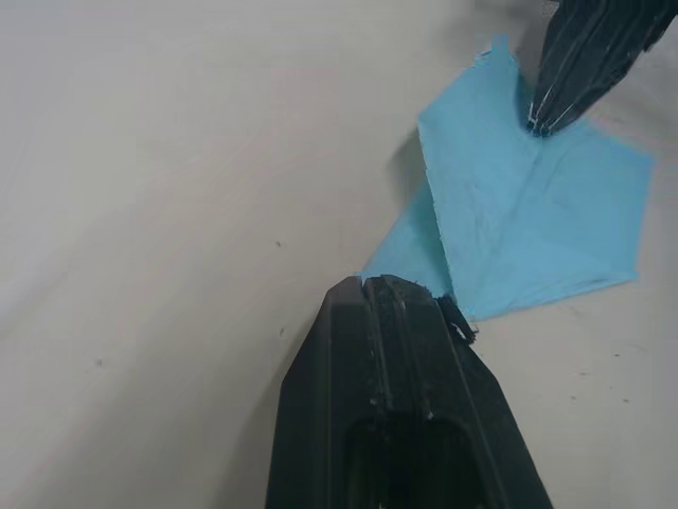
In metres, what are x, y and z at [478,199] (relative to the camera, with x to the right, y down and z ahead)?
(0.041, -0.016, 0.123)

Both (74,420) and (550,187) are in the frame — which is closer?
(74,420)

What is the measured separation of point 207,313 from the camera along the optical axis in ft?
0.356

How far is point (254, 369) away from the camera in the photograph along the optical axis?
0.333ft

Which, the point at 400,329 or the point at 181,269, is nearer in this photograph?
the point at 400,329

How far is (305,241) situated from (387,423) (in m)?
0.074

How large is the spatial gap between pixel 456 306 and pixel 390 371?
0.029 metres

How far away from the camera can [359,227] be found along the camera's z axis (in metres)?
0.126

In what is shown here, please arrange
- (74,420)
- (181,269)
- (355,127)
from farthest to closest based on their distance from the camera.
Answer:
(355,127) > (181,269) > (74,420)

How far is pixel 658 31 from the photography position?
0.493 feet

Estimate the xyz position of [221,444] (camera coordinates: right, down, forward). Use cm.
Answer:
(-2.6, 4.2, 9.2)

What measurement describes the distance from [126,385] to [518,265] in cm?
10.5

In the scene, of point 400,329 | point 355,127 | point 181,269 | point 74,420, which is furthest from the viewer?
point 355,127

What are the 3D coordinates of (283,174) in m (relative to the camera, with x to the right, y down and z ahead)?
(-0.018, -0.026, 0.138)

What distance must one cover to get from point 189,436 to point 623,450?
0.103 metres

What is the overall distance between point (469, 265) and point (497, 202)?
2.7cm

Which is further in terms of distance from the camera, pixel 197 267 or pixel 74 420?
pixel 197 267

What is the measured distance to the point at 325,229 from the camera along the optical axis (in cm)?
12.6

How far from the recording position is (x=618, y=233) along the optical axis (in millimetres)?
131

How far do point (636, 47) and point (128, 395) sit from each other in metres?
0.197

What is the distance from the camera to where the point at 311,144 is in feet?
0.479

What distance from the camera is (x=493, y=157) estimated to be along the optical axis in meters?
0.135

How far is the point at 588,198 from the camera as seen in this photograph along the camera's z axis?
137mm
